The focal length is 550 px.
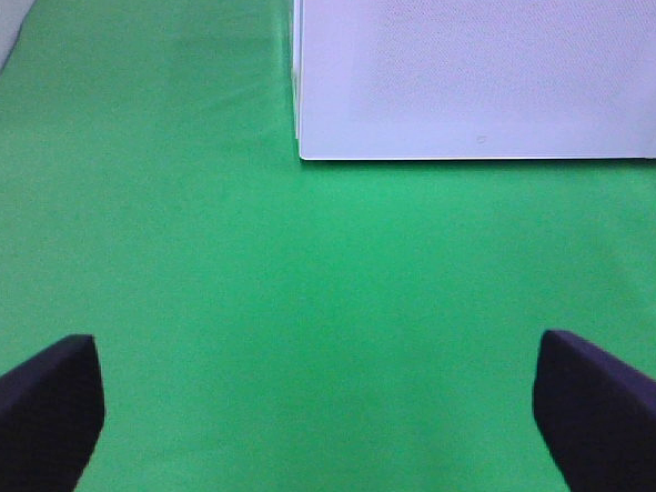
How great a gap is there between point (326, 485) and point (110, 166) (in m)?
0.360

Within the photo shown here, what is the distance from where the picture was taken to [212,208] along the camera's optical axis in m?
0.498

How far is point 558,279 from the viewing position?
45.3cm

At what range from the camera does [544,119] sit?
0.493m

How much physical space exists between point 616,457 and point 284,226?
1.324ft

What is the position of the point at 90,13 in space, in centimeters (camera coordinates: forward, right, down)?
(71.6, -31.3, -30.6)

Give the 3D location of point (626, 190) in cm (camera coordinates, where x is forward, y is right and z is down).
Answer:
(52.0, 28.0, -5.2)

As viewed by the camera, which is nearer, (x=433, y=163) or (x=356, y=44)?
(x=356, y=44)

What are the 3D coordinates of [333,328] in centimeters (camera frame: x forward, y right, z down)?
(42.0, 0.4, 6.3)

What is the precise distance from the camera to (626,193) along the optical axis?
0.516 metres

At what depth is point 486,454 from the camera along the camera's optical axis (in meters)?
0.363

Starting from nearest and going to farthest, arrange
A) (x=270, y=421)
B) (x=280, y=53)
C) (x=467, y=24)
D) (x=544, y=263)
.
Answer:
(x=270, y=421), (x=467, y=24), (x=544, y=263), (x=280, y=53)

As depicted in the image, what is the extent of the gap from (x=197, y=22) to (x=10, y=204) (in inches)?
13.75

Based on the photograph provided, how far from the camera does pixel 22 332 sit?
414mm

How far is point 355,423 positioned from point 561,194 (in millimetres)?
295

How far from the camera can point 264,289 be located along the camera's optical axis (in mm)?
442

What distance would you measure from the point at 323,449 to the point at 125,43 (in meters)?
0.549

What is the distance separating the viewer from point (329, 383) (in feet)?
1.285

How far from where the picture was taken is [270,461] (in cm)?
35.7

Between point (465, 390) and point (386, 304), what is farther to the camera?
point (386, 304)

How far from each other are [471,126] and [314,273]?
7.75 inches

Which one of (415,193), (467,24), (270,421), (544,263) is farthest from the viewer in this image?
(415,193)
